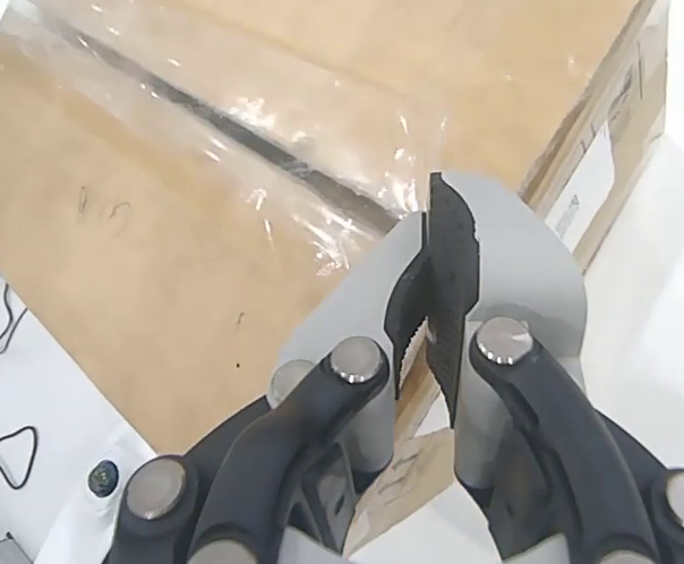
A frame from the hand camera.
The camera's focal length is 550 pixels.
Question: What's the range from the camera to the box at (274, 13)?
Answer: Somewhere near 21.4 cm.

Question: What's the range from the camera to the spot at (509, 455)?
Answer: Somewhere near 8.5 cm.

Question: What's the range from the camera to the spot at (484, 410)?
Answer: Somewhere near 8.6 cm.

Question: What's the range from the camera to the spot at (498, 437)?
Answer: Somewhere near 8.7 cm.

Question: What's the range from the camera to the spot at (680, 513)?
Answer: Somewhere near 6.5 cm.

Question: What's the range from the camera to the spot at (567, 6)?
Answer: Somewhere near 15.4 cm.

Question: Hey, which is nearer the camera, the spot at (578, 120) or the spot at (460, 548)?
Answer: The spot at (578, 120) is in front.

